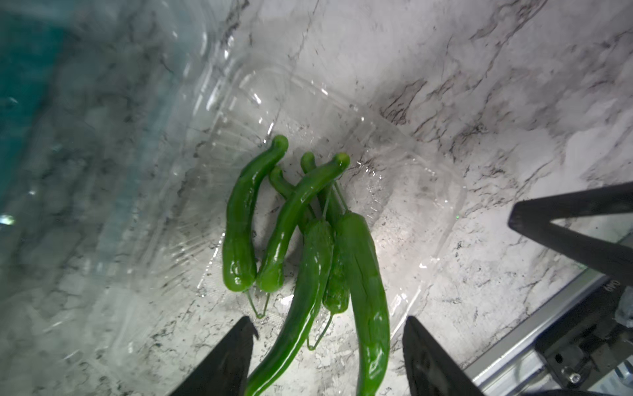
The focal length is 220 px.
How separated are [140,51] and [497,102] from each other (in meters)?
0.230

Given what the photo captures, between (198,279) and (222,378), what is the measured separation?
10.6 centimetres

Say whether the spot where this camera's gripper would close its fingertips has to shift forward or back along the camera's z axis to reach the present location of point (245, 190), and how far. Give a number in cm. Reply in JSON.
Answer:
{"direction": "forward", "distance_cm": 3.7}

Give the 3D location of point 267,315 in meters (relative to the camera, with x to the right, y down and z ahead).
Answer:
(-0.041, 0.082, 0.167)

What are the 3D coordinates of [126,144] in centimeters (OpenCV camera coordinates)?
(-12.0, -3.3, 13.5)

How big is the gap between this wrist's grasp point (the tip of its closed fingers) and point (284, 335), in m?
0.030

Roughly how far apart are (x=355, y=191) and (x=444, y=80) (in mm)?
91

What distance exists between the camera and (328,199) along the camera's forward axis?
13.5 centimetres

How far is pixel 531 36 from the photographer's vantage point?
5.94 inches

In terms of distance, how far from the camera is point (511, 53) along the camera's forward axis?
15.1 centimetres

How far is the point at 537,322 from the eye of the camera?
0.641 feet

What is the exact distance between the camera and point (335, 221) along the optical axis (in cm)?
12.8

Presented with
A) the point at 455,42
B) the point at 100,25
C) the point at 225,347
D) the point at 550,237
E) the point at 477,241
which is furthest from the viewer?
the point at 477,241

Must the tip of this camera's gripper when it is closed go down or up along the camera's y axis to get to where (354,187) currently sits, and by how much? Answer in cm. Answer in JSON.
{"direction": "up", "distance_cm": 5.9}

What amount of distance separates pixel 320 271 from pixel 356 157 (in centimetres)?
7.6

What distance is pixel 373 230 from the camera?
0.163 meters

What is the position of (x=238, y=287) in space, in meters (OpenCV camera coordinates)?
(-0.052, 0.051, 0.138)

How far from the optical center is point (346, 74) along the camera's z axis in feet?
0.462

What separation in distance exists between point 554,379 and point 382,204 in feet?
0.775

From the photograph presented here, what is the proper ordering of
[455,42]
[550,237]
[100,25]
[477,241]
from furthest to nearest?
[477,241]
[455,42]
[100,25]
[550,237]

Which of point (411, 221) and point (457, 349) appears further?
point (457, 349)

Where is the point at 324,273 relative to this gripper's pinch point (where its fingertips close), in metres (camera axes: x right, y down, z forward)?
(0.001, -0.015, 0.022)

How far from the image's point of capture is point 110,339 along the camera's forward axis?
0.519ft

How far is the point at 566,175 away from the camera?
173 mm

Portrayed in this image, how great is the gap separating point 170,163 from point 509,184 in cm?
24.1

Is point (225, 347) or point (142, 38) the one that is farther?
point (142, 38)
